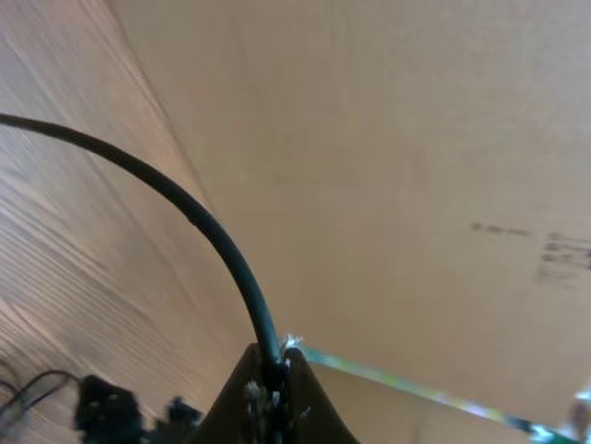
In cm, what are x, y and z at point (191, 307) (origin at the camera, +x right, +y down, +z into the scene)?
(-21.9, 18.0, 83.2)

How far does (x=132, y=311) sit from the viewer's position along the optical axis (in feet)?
2.237

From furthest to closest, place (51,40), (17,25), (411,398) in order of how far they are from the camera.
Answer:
1. (411,398)
2. (51,40)
3. (17,25)

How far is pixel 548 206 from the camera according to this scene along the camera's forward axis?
1.796ft

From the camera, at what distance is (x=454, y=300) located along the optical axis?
0.772m

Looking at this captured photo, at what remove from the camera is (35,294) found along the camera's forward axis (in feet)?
1.705

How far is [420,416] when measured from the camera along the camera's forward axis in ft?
3.530

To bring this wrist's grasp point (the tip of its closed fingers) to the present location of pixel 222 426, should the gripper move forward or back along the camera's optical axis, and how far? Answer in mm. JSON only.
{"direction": "back", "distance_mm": 37}

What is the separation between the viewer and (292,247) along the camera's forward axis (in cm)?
85.7

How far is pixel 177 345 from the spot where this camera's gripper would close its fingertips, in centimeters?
78.1

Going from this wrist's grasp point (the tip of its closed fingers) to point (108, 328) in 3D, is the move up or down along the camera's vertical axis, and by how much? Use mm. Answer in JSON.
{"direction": "down", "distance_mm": 140}

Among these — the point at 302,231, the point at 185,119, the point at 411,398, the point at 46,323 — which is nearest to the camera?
the point at 46,323

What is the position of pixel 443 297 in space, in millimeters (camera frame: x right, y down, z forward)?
(284, 146, 780)

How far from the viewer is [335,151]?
2.023ft

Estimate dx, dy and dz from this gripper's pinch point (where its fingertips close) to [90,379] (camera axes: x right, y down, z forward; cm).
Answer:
(-24.6, 15.8, 38.0)

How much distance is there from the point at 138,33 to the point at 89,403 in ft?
1.669

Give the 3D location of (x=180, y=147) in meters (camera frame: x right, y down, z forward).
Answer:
(-0.215, -0.139, 0.738)

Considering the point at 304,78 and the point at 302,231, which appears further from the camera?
the point at 302,231

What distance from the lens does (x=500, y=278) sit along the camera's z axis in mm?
683

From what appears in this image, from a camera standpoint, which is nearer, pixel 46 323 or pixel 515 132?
pixel 515 132

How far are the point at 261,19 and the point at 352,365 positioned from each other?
995 mm

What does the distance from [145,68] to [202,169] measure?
0.687 feet

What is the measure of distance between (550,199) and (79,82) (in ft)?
2.152

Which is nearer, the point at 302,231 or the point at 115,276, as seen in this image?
the point at 115,276

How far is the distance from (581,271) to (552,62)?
1.120 feet

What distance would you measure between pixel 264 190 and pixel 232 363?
0.503m

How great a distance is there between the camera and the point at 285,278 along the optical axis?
3.163 feet
